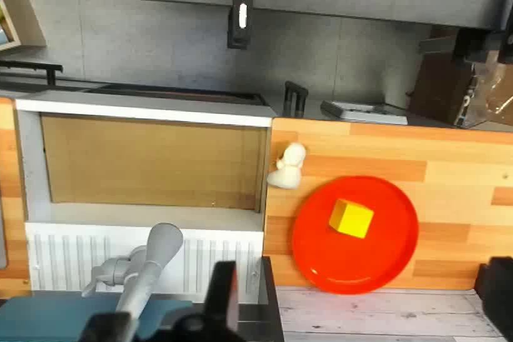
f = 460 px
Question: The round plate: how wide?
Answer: The physical width of the round plate comes out to 190 mm.

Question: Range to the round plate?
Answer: The photo places the round plate at a depth of 698 mm.

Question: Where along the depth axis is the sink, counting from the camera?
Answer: The z-distance from the camera to the sink is 710 mm.

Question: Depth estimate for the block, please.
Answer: Looking through the camera, the block is about 655 mm away.

